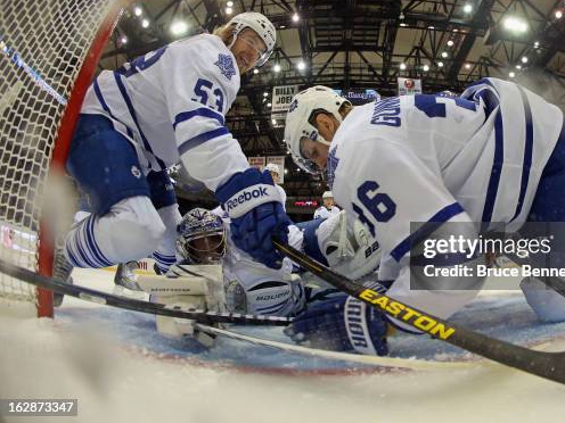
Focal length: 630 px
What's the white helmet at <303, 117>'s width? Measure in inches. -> Roughly 7.5 in.
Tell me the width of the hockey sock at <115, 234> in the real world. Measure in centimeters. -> Roughly 17.8 cm.
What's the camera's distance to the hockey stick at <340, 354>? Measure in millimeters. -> Roughly 1579 mm.
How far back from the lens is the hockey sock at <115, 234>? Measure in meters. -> Roughly 2.169 m.
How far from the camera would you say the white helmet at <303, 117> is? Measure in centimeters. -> Roughly 215.9 cm.
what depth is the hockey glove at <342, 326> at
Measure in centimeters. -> Roughly 178.3 cm.
